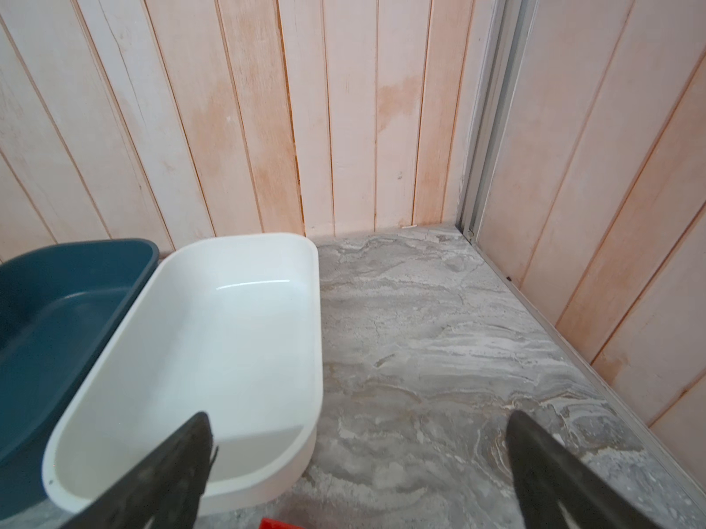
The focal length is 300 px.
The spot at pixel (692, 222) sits 23.3 centimetres from the camera.
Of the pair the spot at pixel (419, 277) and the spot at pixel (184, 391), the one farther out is the spot at pixel (419, 277).
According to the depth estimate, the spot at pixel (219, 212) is 45.5 centimetres from the camera.
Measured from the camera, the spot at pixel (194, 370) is 29.3 centimetres away.
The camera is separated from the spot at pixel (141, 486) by 6.9 centimetres.
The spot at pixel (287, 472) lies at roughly 19.1 centimetres from the camera.
